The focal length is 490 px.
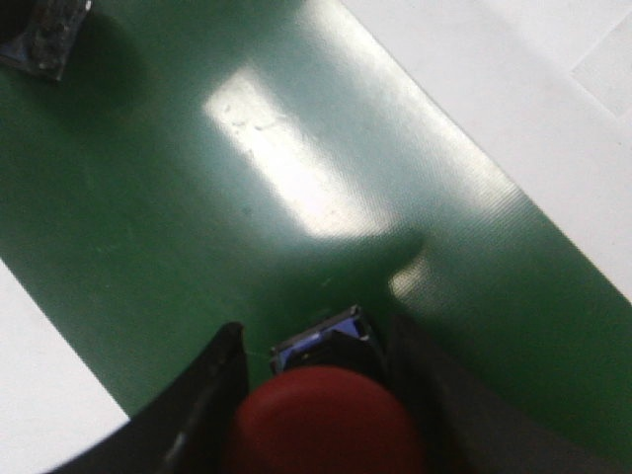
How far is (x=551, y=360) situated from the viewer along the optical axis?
0.16 m

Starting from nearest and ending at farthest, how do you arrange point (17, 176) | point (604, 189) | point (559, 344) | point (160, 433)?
point (160, 433) → point (559, 344) → point (17, 176) → point (604, 189)

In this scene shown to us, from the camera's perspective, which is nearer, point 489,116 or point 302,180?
point 302,180

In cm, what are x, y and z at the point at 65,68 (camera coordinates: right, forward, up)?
(-9.0, 17.9, 5.7)

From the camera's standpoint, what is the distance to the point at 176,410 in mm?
77

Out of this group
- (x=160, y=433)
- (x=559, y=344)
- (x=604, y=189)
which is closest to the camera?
(x=160, y=433)

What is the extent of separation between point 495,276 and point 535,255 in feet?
0.05

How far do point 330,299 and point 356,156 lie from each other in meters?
0.05

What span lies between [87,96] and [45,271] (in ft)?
0.21

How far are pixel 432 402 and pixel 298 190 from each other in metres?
0.10

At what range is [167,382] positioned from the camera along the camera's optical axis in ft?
0.55

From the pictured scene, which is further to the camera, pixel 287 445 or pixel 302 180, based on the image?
pixel 302 180

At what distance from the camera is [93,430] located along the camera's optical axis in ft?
0.80

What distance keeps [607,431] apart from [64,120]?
0.21 m

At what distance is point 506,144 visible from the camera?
231 mm

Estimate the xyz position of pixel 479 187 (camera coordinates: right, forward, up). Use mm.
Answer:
(56, 164, 13)

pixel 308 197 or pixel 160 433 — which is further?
pixel 308 197

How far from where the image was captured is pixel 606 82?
0.759ft

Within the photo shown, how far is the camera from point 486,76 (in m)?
0.23

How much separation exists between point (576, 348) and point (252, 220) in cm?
11.4

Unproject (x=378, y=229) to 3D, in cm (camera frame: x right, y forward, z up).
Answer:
(2.2, 16.6, -0.1)

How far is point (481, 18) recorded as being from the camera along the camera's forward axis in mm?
237

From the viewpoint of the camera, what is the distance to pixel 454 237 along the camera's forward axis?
0.16m
